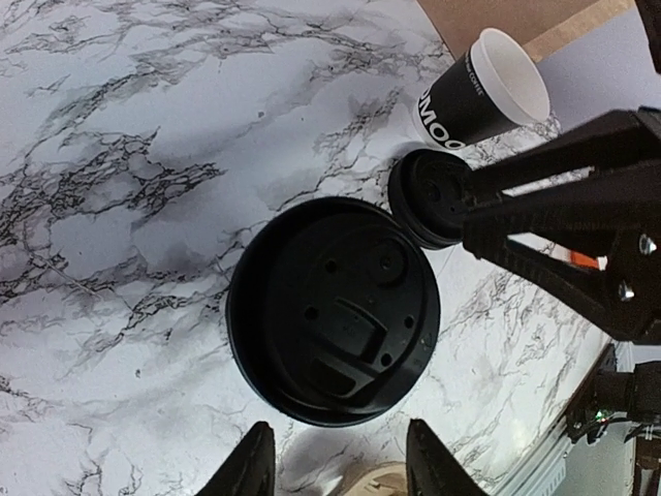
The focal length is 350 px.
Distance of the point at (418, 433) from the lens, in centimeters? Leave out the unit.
8.2
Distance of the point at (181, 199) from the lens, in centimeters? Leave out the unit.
21.1
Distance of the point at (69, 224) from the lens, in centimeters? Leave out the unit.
17.6
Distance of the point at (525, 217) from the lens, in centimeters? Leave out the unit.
10.0
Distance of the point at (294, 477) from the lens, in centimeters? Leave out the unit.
21.3
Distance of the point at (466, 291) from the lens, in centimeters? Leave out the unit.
31.0
